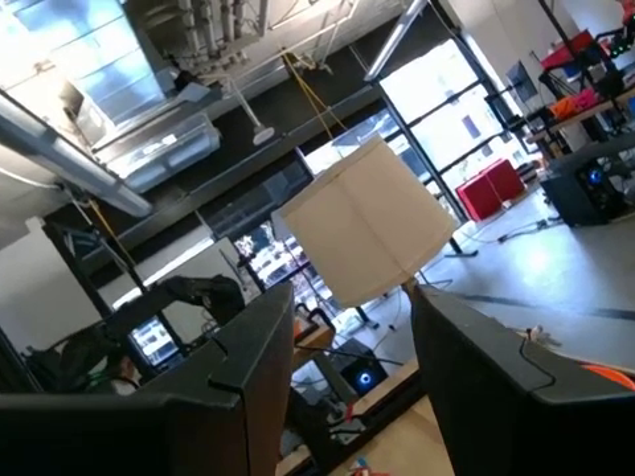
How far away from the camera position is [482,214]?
5039 mm

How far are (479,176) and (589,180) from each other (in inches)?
62.58

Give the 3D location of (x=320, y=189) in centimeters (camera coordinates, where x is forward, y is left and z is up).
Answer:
(68.2, -0.6, 7.7)

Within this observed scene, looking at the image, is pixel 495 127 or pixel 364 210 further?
pixel 495 127

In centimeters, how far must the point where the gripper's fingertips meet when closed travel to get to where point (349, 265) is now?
58.7

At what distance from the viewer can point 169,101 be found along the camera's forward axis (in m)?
3.359

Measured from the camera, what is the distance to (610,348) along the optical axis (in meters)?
2.089

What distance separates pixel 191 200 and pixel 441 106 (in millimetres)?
3041

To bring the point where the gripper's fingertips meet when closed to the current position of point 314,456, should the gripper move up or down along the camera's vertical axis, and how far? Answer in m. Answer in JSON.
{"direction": "down", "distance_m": 0.391}

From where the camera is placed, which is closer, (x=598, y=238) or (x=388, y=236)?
(x=388, y=236)

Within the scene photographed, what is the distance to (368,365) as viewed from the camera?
97.37 inches

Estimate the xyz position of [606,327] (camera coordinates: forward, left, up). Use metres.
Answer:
(2.251, -1.540, -0.475)

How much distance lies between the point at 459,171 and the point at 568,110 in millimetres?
1531

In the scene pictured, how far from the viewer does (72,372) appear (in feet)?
2.130

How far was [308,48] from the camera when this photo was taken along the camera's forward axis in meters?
4.571

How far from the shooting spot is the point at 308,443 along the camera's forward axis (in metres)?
0.810

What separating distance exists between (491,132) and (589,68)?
150.3cm

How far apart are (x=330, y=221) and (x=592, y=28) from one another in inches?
174.40

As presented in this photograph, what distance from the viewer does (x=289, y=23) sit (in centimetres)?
387.2

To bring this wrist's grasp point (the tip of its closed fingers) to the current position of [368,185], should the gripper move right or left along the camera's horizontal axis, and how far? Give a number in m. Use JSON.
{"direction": "right", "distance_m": 0.068}

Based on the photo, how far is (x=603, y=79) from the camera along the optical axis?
326.9 centimetres

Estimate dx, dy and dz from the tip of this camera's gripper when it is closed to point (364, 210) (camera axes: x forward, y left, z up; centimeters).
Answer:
(55.5, -6.1, 6.0)

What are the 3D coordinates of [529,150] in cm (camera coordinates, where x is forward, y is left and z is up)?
(488.4, -244.3, 101.2)

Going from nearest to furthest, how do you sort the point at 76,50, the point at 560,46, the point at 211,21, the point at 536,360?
the point at 536,360 < the point at 76,50 < the point at 211,21 < the point at 560,46

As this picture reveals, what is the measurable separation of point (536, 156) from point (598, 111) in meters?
1.648

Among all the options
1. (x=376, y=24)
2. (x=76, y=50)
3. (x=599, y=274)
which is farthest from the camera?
(x=376, y=24)

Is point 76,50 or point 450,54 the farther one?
point 450,54
